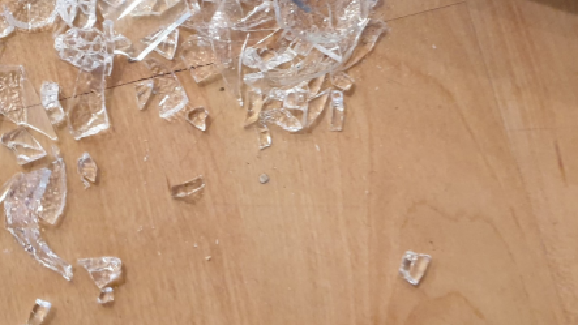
What is the real-world size of the glass shard at pixel <29, 219> at its longest? 1.7 inches
